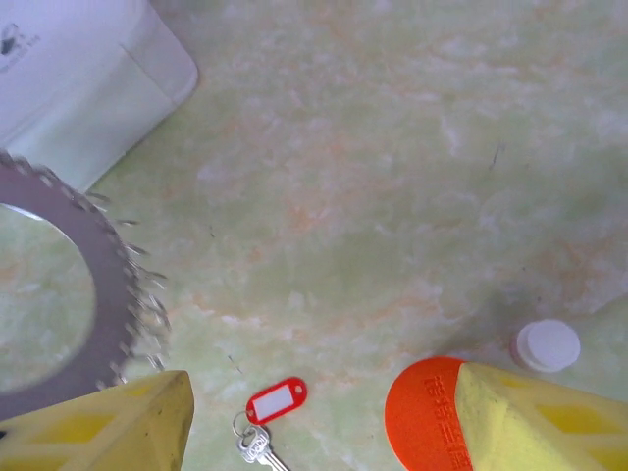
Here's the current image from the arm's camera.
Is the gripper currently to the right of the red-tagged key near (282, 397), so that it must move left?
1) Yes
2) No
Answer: 1
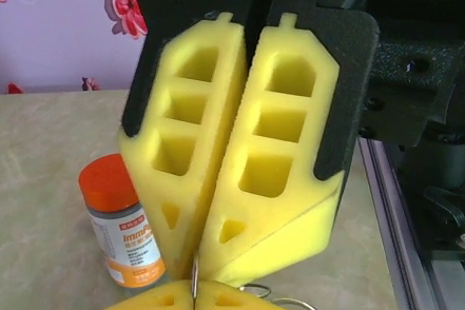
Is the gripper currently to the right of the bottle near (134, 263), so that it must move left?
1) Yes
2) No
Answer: 1
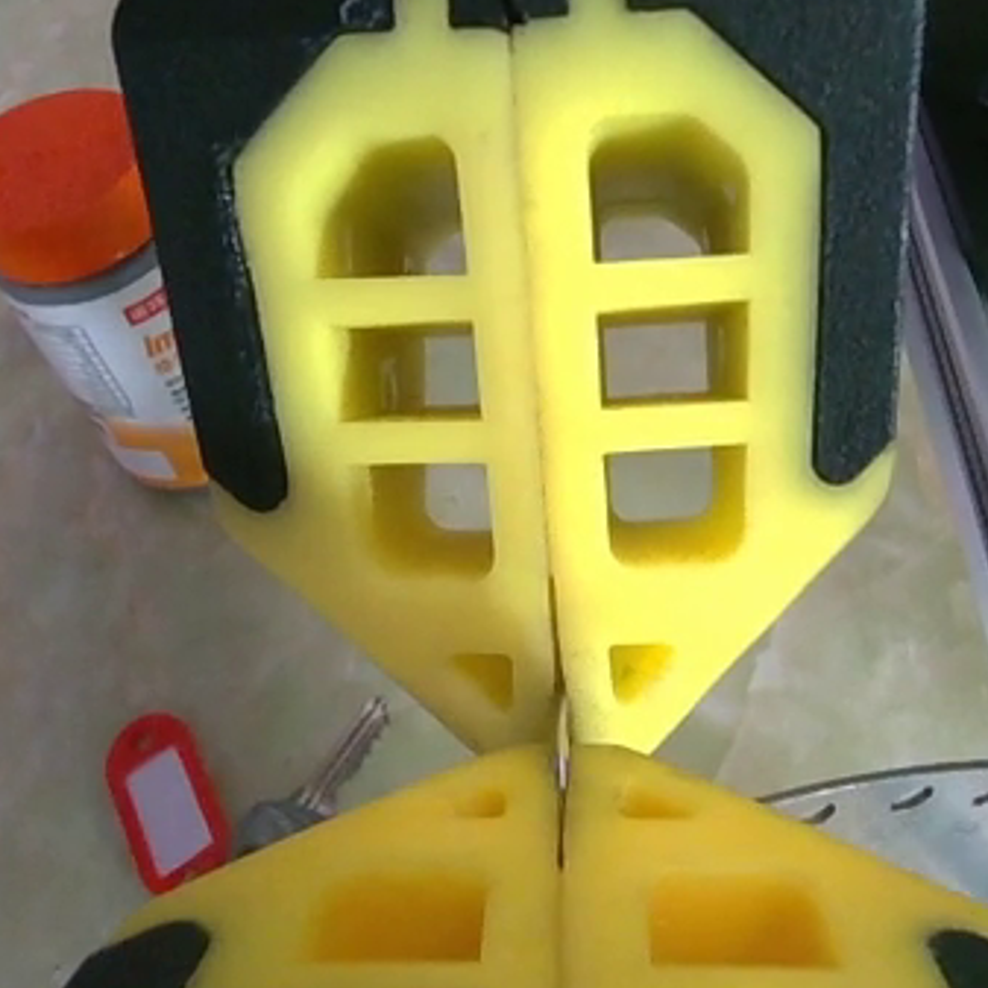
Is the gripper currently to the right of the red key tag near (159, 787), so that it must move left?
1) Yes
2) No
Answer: 1
